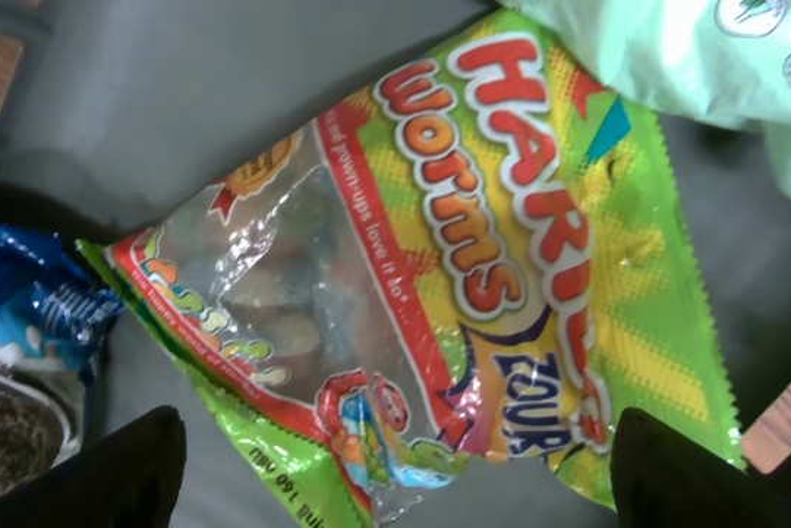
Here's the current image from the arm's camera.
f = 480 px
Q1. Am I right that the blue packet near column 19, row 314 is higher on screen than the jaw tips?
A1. Yes.

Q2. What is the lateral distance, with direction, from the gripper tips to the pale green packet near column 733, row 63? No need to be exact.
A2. Something like 8 cm to the right.

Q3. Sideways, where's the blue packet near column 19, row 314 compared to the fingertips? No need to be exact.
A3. For the blue packet near column 19, row 314: 10 cm to the left.

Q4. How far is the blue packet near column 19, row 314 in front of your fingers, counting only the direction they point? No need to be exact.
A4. Approximately 4 cm.

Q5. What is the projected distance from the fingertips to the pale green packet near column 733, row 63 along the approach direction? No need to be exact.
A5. About 4 cm along the axis.

